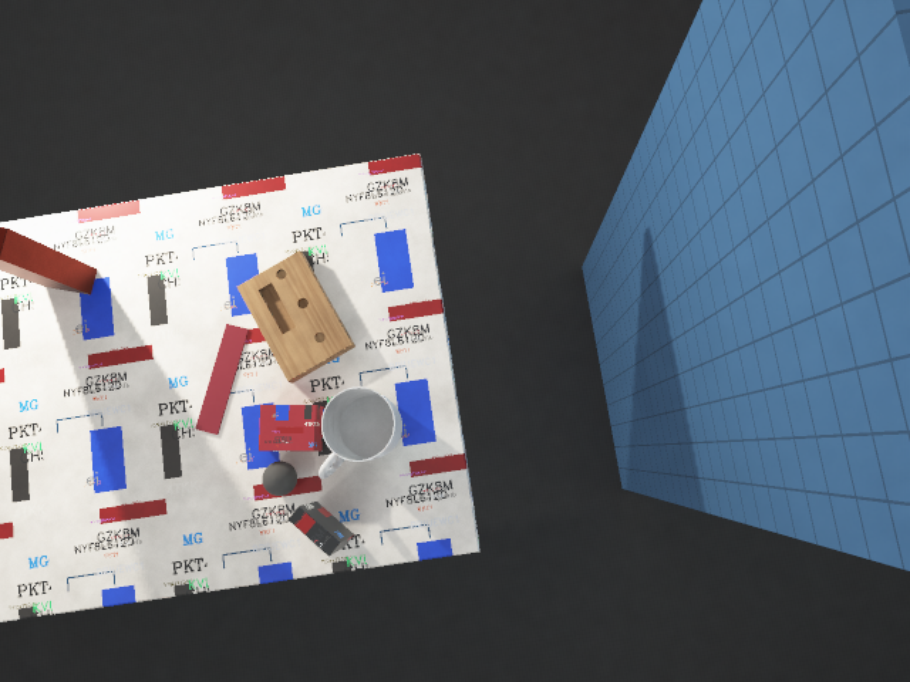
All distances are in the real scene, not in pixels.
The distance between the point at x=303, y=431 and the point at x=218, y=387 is 5.6in.
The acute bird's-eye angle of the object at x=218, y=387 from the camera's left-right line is 76 degrees.
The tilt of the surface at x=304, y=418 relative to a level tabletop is 0 degrees.
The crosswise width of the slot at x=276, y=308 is 0.8in.
